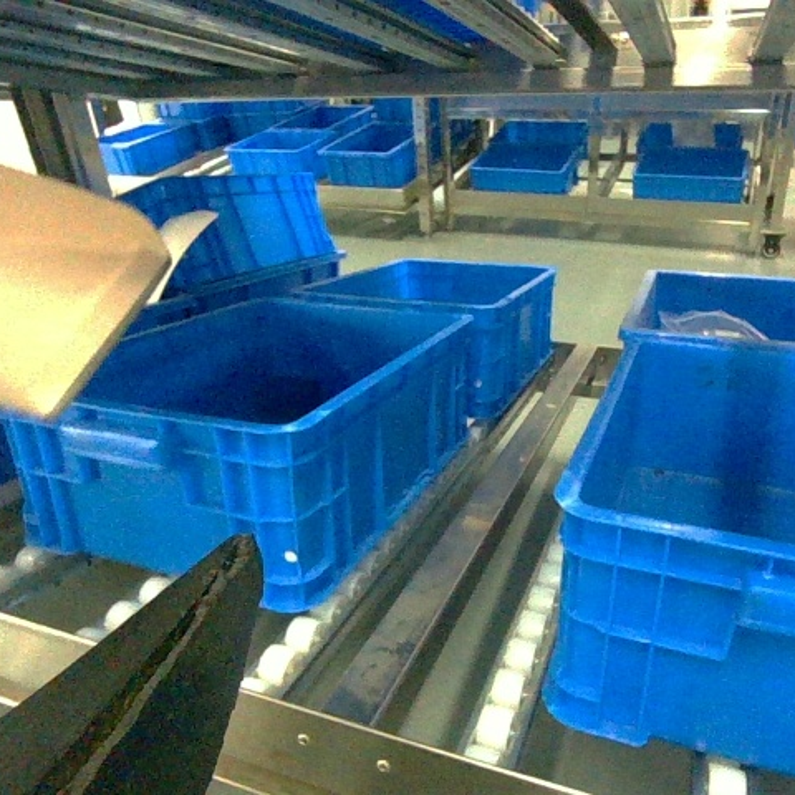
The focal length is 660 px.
How much lateral travel brings the tool tip in line with the steel shelf rail seen at (342, 754)? -> 3.6 in left
For pointing straight at the steel shelf rail seen at (342, 754), is the needed shift up or down in the camera frame? -> down
gripper pushed 10 in where it points... still short of the steel shelf rail seen at (342, 754)? -> no
